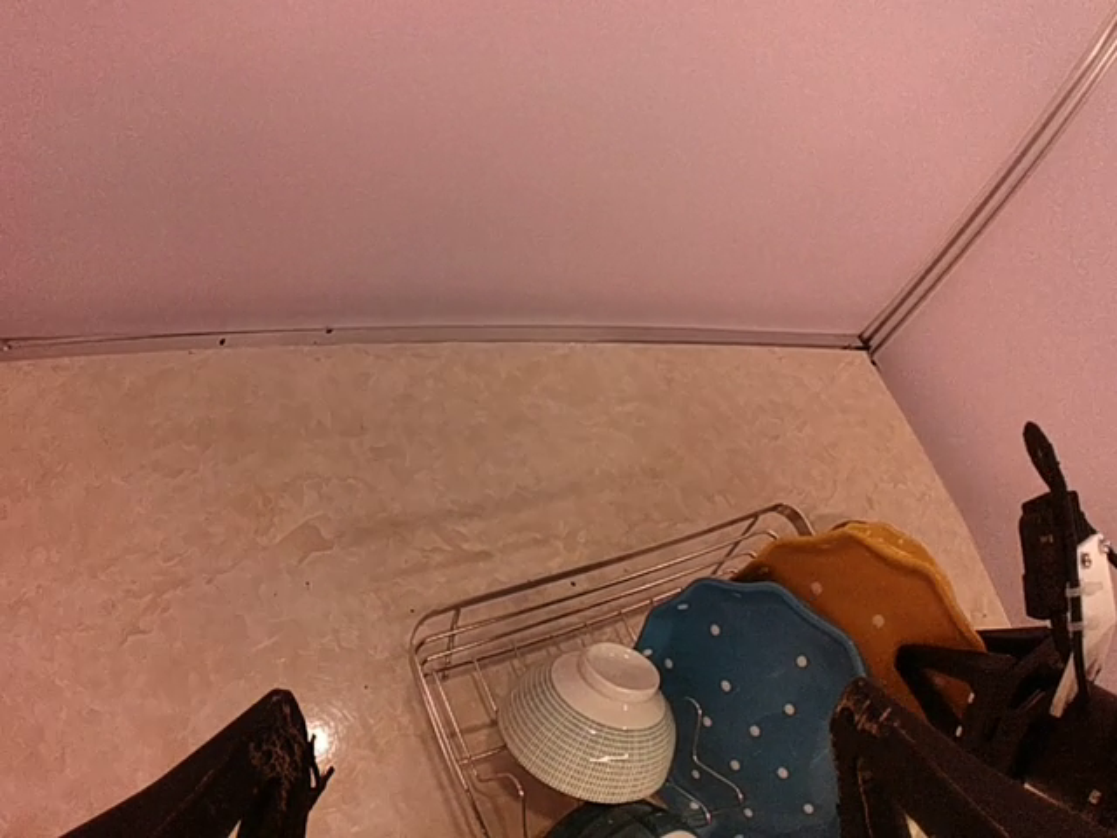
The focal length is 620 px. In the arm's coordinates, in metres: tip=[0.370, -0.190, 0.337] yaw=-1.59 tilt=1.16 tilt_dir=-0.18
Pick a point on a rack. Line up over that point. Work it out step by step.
Rack: at (475, 645)
Going straight down, the gripper lands at: (397, 805)
Offset right in the image ≈ 0.047 m
Offset up in the image ≈ 0.120 m
Image right, in the arm's axes = (cos(yaw), sin(yaw)) = (cos(-1.59), sin(-1.59)) = (-0.019, -1.000)
Image up, in the arm's axes = (-sin(yaw), cos(yaw)) = (1.000, -0.019)
Move = offset right * image right + offset up * image up = 0.047 * (-0.019, -1.000) + 0.120 * (1.000, -0.019) = (0.119, -0.049) m
Goal = tip + move = (0.370, -0.190) + (0.119, -0.049) = (0.489, -0.239) m
Distance to move = sqrt(0.119^2 + (-0.049)^2) = 0.129 m
Already lined up (within 0.02 m)? 0.129 >= 0.02, so no
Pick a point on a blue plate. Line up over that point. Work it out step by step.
Blue plate: at (758, 671)
Going straight down, the gripper lands at: (397, 805)
Offset right in the image ≈ 0.185 m
Offset up in the image ≈ 0.070 m
Image right, in the arm's axes = (cos(yaw), sin(yaw)) = (cos(-1.59), sin(-1.59)) = (-0.019, -1.000)
Image up, in the arm's axes = (-sin(yaw), cos(yaw)) = (1.000, -0.019)
Move = offset right * image right + offset up * image up = 0.185 * (-0.019, -1.000) + 0.070 * (1.000, -0.019) = (0.066, -0.186) m
Goal = tip + move = (0.370, -0.190) + (0.066, -0.186) = (0.436, -0.376) m
Distance to move = sqrt(0.066^2 + (-0.186)^2) = 0.197 m
Already lined up (within 0.02 m)? 0.197 >= 0.02, so no
